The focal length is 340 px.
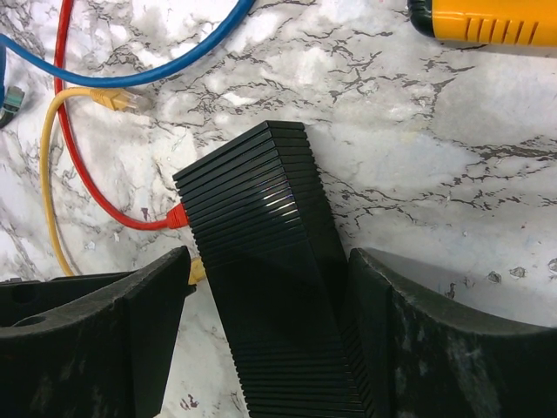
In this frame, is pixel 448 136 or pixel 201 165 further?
pixel 201 165

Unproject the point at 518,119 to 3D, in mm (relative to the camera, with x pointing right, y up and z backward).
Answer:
(79, 31, -112)

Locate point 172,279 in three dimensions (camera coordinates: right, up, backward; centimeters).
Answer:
(-4.0, -2.5, -12.7)

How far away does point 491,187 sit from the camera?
0.392 ft

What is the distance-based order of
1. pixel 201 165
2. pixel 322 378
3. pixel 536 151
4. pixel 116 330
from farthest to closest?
pixel 201 165 > pixel 322 378 > pixel 536 151 > pixel 116 330

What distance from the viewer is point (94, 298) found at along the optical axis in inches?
3.58

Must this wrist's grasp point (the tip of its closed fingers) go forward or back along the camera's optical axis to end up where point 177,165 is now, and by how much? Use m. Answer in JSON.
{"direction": "forward", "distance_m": 0.062}

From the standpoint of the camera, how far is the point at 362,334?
0.407ft

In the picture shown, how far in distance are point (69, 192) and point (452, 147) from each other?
0.30 meters

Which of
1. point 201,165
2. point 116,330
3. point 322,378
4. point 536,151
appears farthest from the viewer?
point 201,165

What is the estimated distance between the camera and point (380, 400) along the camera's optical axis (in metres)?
0.10

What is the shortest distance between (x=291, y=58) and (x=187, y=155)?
8.6 centimetres

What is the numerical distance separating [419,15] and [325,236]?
3.39 inches

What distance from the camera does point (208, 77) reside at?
18.6cm

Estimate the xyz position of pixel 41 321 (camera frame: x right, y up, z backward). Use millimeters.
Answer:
(-52, -24, -73)

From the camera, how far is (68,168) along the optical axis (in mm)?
291

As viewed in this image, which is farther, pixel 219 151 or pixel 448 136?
pixel 219 151

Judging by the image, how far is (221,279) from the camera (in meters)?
0.16

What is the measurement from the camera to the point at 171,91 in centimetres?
20.4

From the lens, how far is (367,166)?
144 mm

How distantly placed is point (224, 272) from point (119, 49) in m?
0.17

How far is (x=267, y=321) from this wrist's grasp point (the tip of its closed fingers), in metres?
0.03

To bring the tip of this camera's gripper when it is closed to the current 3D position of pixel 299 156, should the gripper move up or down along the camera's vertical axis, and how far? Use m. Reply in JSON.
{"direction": "up", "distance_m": 0.043}

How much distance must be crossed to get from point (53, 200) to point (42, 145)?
5.1 cm

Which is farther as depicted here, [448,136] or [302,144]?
[302,144]

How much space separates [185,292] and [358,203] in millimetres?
82

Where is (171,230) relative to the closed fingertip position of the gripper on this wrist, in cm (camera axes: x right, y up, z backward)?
(-6.6, 0.7, -7.4)
